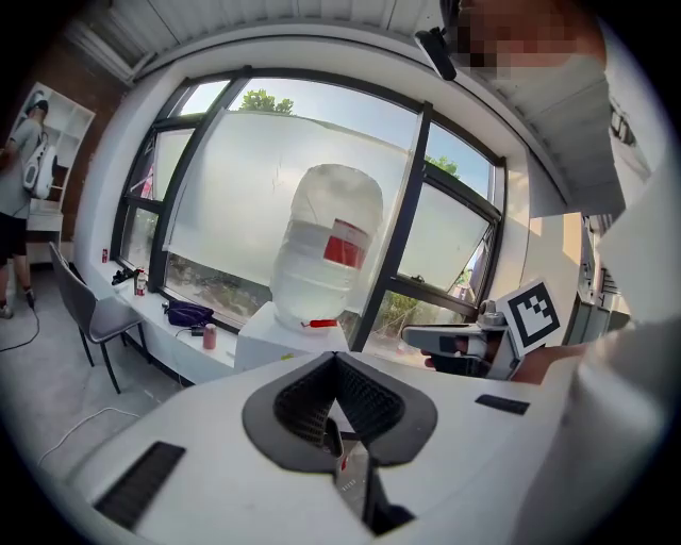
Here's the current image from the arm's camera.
Operator: which is deeper pixel x=418, y=314 or pixel x=329, y=288
Robot: pixel x=418, y=314
Operator: What distance is pixel x=354, y=152 from the camera at? In millimetres, please.
Robot: 969
Operator: Would pixel x=347, y=270 be farther from the viewpoint than pixel x=269, y=235?
Robot: no
